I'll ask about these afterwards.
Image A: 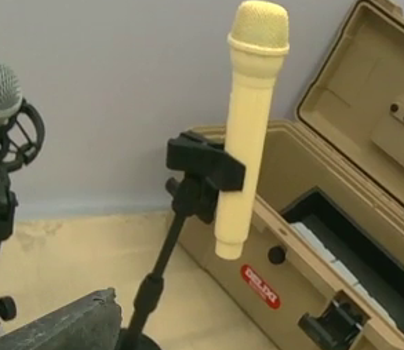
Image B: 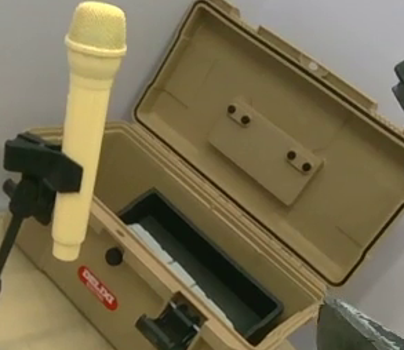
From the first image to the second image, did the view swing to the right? Yes
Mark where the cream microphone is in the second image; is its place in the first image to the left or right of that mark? Right
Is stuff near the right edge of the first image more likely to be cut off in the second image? No
